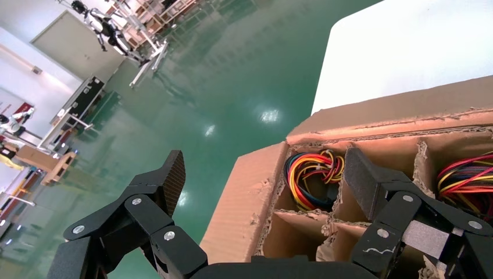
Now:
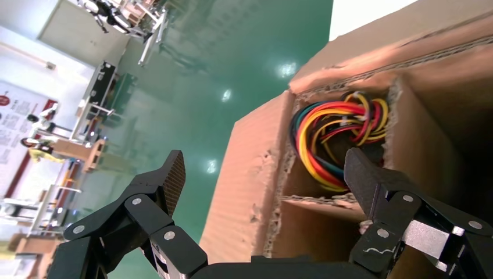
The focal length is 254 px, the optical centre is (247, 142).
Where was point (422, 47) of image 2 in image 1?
[364, 132]
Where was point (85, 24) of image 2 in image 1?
[83, 38]
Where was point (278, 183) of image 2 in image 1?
[271, 201]
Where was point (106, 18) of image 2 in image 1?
[107, 38]
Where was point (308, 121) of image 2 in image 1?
[297, 163]
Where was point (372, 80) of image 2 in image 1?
[337, 144]
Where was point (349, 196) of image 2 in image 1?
[317, 210]
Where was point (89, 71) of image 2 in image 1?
[76, 82]
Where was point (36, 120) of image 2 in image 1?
[5, 121]
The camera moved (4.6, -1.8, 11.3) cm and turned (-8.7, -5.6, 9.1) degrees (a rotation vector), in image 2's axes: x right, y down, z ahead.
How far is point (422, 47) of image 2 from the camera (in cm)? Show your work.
Match in image 1: (364, 132)
Lens distortion: small
With the camera's turn undone = (364, 132) rotated by (8.7, 5.6, -9.1) degrees = (392, 69)
Shift in x = 392 - 422 = -30 px
Pixels from centre = 392 - 247 = 145 px
Depth = (focal length * move right - pixels from centre * move ahead) / shift = (254 * 4.6 - 145 * 11.3) / (-30) = (1168.4 - 1638.5) / (-30) = -470.1 / (-30) = 15.7 cm
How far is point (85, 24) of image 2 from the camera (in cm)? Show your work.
Match in image 1: (83, 38)
Lens distortion: small
With the camera's turn undone = (83, 38) rotated by (8.7, 5.6, -9.1) degrees = (90, 24)
Shift in x = 90 - 85 = 5 px, too small to triangulate
Depth by eye: about 595.1 cm
